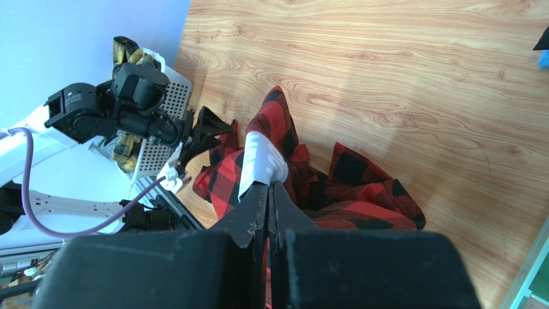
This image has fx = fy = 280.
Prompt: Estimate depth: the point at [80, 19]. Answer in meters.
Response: 0.716 metres

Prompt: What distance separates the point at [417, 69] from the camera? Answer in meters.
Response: 0.364 metres

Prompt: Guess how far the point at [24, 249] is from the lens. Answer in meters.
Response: 0.819 metres

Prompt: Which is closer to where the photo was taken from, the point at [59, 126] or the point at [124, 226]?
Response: the point at [59, 126]

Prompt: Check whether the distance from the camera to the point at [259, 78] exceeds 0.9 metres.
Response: nope

